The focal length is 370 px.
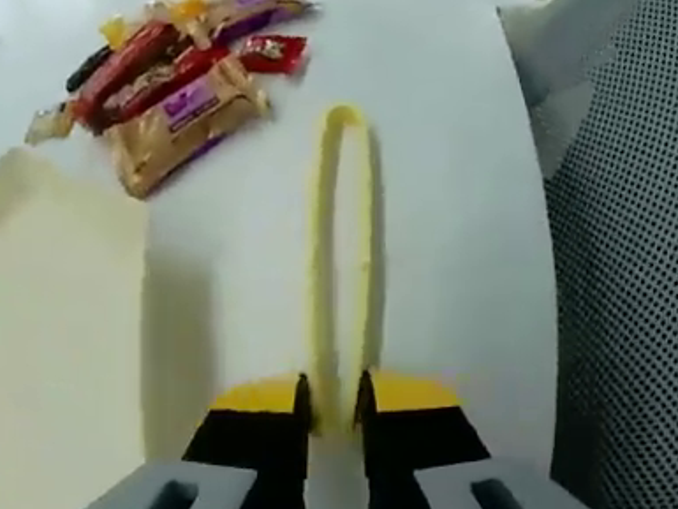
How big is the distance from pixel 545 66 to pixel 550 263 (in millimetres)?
137

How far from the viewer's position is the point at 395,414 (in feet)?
0.29

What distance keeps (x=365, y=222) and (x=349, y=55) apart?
11.4 centimetres

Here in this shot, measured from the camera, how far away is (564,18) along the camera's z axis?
0.537 feet

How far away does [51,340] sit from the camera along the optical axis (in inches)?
5.05

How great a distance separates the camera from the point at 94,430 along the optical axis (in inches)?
4.48

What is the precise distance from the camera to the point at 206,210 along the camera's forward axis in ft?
0.52

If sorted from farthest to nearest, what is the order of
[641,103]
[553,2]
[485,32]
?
[485,32]
[553,2]
[641,103]

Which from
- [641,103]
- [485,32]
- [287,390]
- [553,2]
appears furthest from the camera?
[485,32]

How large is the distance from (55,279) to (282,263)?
11.3 cm

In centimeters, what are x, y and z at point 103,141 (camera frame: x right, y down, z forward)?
(-13.7, -6.2, 17.7)

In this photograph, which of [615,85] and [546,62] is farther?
[546,62]

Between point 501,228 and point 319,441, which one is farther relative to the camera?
point 501,228

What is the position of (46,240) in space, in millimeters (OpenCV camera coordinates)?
(-149, -3, 147)

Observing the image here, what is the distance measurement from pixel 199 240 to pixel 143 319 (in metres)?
0.04

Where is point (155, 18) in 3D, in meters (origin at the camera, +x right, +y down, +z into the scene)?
(-0.128, -0.160, 0.196)

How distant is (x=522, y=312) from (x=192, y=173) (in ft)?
0.53

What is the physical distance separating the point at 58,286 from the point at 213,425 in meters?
0.12

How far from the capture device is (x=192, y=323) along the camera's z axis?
13.9 cm

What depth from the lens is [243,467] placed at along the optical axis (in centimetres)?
6.9

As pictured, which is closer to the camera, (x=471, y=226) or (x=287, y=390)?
(x=287, y=390)

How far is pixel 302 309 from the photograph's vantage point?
0.14 m

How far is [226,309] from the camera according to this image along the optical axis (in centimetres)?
14.1
